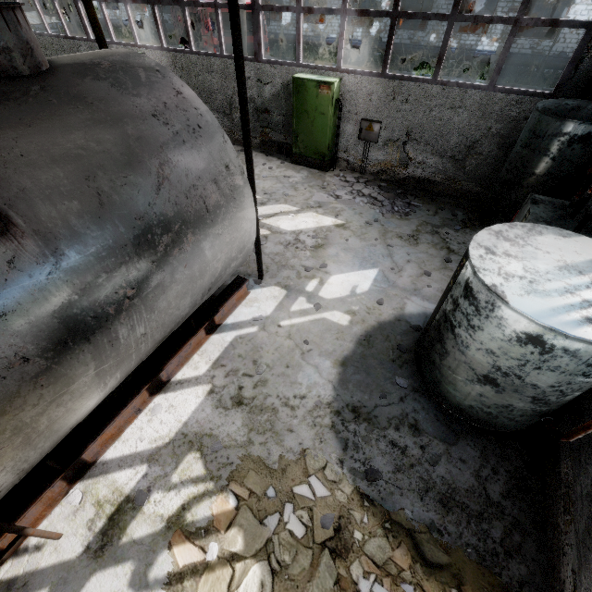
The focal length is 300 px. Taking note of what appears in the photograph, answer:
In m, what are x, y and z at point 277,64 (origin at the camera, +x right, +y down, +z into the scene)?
(-0.55, -7.04, 8.99)

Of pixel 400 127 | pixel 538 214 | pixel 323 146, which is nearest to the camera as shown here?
pixel 538 214

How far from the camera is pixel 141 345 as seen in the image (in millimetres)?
3479

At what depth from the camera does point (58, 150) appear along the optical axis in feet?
8.45

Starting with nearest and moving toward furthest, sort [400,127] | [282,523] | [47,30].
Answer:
[282,523] < [400,127] < [47,30]

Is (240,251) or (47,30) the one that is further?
(47,30)

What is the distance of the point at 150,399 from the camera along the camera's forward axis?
4441 mm

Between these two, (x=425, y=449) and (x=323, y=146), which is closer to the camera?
(x=425, y=449)

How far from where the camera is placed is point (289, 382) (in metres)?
4.69

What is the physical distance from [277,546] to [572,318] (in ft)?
12.4

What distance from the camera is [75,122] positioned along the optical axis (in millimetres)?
2730

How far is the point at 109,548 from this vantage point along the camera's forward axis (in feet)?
10.8

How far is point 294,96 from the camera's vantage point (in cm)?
887

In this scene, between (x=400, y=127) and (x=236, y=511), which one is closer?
(x=236, y=511)

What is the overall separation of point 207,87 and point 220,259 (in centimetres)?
966

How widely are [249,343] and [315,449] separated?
6.62ft

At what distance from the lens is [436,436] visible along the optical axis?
13.6 ft

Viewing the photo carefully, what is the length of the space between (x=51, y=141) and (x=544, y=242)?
5.39m

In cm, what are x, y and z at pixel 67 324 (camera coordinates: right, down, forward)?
(-197, 24, 255)

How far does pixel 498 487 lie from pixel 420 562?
1388 millimetres

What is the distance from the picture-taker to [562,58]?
1878 cm

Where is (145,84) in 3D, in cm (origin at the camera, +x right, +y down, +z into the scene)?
(-170, -239, 334)

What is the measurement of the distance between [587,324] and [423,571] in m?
3.06
